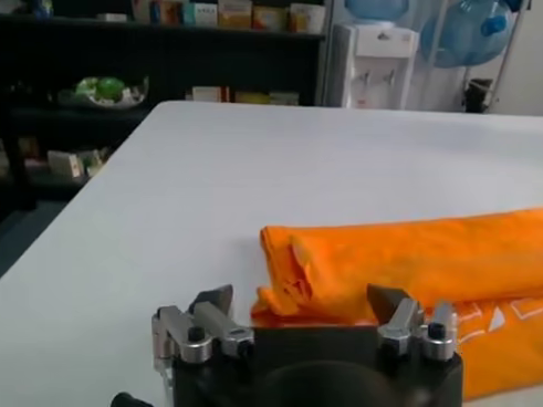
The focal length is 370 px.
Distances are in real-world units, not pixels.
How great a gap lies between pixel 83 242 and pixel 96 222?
29mm

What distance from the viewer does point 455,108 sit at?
194.6 centimetres

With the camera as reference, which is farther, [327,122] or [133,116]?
[133,116]

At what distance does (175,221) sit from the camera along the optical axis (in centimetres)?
32.1

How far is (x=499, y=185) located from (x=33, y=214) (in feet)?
6.14

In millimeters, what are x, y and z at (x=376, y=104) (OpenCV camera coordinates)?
(465, -436, 1600)

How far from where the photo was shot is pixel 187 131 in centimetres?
52.6

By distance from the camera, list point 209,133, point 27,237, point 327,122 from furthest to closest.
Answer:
1. point 27,237
2. point 327,122
3. point 209,133

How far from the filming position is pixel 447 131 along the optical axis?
57.5 centimetres

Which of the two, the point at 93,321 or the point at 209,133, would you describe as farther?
the point at 209,133

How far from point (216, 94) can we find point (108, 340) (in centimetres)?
167.9

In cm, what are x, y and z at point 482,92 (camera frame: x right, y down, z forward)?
(103.6, -54.5, 174.9)

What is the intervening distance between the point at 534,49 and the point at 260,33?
1.44 meters

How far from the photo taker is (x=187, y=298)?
24.1 centimetres

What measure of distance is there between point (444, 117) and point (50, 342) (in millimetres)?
657

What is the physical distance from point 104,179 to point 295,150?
229 millimetres

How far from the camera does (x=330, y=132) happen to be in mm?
546

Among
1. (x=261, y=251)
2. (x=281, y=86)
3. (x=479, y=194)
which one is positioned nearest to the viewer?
(x=261, y=251)

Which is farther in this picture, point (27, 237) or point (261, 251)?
point (27, 237)

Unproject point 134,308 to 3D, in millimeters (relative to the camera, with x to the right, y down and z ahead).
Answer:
(-86, 66, 232)

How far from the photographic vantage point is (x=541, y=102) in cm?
197.0

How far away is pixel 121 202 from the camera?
0.35 metres

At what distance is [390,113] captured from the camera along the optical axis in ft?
2.13
